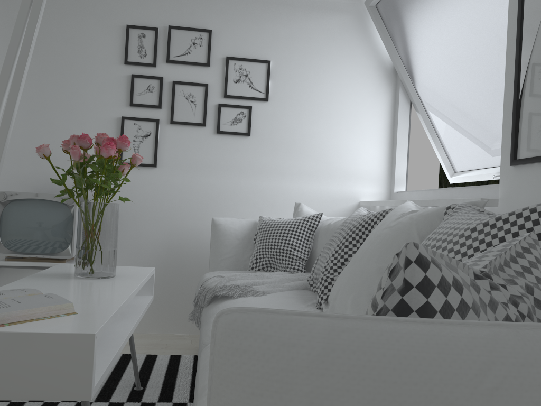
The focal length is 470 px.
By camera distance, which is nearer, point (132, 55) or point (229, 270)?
point (229, 270)

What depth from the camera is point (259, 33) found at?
10.1ft

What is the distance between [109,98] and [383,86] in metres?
1.80

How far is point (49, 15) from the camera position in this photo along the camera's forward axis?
9.56ft

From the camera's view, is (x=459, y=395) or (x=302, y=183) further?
(x=302, y=183)

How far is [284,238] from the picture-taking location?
8.30 feet

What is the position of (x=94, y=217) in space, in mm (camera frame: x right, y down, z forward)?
(-705, 56, 1875)

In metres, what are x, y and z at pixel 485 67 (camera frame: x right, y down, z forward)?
(1.08, -0.68, 2.35)

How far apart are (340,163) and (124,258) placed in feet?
5.02

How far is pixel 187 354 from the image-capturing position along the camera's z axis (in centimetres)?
260

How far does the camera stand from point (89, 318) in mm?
1265

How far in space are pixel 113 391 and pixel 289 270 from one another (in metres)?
1.00

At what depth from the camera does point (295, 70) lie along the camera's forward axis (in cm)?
310

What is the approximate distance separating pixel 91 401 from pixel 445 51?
246 centimetres

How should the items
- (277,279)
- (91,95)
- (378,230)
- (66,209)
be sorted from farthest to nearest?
(91,95) > (66,209) > (277,279) > (378,230)

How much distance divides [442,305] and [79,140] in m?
1.79

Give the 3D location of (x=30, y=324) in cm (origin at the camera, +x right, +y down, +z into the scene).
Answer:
(-60, 30, 117)

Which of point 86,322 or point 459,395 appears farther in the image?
point 86,322

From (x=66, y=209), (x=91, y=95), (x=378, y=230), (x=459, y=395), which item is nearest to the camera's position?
(x=459, y=395)

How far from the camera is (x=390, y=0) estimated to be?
9.35 feet

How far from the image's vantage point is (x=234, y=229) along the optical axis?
2.77 metres

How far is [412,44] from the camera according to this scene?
2.85 metres

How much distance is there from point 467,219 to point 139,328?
2372 mm
